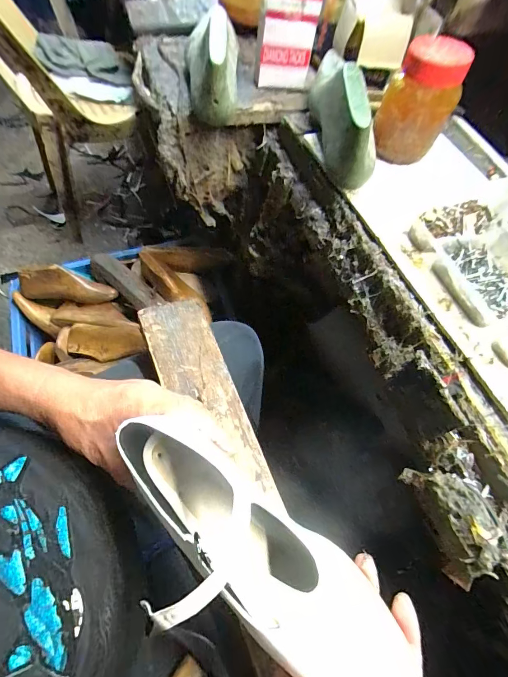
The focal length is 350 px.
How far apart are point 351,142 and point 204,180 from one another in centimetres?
26.3

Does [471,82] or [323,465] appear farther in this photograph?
[323,465]

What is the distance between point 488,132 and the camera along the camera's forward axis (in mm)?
523

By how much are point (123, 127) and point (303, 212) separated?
733 millimetres

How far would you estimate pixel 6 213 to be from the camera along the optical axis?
4.134 feet

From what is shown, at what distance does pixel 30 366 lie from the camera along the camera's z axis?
12.60 inches

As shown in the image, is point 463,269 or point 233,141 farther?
point 233,141

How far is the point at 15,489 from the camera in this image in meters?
0.25

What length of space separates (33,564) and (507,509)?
0.38 metres

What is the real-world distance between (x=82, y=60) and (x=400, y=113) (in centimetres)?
103.1

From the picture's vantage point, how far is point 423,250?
0.39 meters

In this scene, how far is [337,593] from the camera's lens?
259 millimetres

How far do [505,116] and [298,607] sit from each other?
662 mm

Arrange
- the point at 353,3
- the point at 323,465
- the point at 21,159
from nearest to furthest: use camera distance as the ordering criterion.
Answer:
the point at 353,3 → the point at 323,465 → the point at 21,159

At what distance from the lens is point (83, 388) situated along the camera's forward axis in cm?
30.4

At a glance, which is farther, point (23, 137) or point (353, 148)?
point (23, 137)

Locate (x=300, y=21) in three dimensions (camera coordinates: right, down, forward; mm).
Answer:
(61, -422, 474)

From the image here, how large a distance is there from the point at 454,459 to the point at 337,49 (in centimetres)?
56.2

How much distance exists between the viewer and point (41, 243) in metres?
1.23

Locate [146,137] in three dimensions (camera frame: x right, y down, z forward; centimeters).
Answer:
(-39.3, -73.6, 128.6)

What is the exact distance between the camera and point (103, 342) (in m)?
0.75

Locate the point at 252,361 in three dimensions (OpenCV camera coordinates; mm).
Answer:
(-3, 36, 513)

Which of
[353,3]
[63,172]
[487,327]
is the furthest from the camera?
[63,172]
